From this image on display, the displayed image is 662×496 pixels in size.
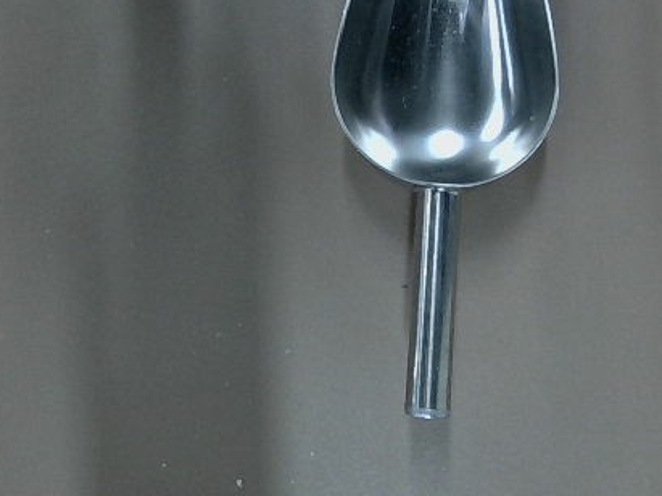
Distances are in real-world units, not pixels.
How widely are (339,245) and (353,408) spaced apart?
7.7 centimetres

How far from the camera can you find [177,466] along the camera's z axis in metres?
0.36

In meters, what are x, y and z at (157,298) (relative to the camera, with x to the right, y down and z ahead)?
(-0.081, 0.024, 0.361)

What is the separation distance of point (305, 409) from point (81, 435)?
106 millimetres

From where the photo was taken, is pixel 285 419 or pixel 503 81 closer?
pixel 503 81

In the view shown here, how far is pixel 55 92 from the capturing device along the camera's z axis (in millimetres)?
362

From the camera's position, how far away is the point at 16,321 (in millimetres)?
367

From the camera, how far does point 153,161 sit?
1.180 feet

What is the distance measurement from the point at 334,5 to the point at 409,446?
0.21m

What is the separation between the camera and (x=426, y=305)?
300 mm

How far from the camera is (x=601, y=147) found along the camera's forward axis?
342mm

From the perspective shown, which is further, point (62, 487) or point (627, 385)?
point (62, 487)

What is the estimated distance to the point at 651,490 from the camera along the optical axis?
34.5cm

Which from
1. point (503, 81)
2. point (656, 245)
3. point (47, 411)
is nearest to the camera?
point (503, 81)

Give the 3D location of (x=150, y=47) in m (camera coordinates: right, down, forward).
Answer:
(-0.085, -0.095, 0.358)

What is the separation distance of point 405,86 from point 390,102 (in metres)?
0.01

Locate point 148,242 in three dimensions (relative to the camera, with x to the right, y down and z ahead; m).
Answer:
(-0.085, -0.003, 0.361)

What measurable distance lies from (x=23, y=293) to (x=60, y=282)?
1.8cm

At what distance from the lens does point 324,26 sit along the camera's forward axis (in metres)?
0.35

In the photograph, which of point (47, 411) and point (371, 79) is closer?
point (371, 79)

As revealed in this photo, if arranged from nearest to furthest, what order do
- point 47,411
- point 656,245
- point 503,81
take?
point 503,81 → point 656,245 → point 47,411

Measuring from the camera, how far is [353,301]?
0.35 meters

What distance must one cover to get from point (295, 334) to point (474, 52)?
0.15 meters
